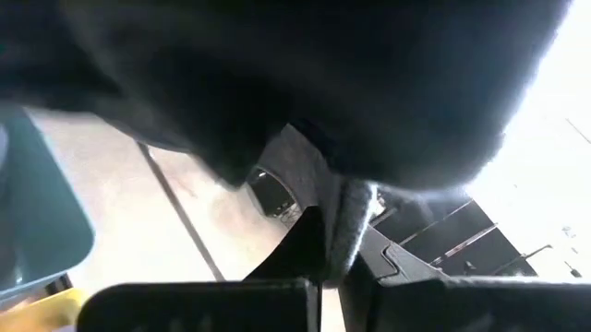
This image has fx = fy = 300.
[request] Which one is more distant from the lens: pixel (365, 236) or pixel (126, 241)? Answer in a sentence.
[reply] Of pixel (365, 236) and pixel (126, 241), the one with the larger depth is pixel (126, 241).
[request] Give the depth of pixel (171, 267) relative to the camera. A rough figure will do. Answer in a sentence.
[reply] Pixel (171, 267) has a depth from the camera of 1.6 m.
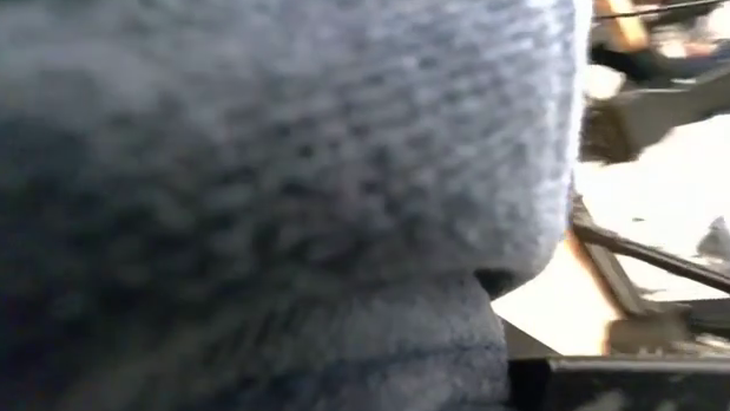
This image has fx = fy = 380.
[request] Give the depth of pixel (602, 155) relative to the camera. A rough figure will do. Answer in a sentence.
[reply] Pixel (602, 155) has a depth from the camera of 0.5 m.
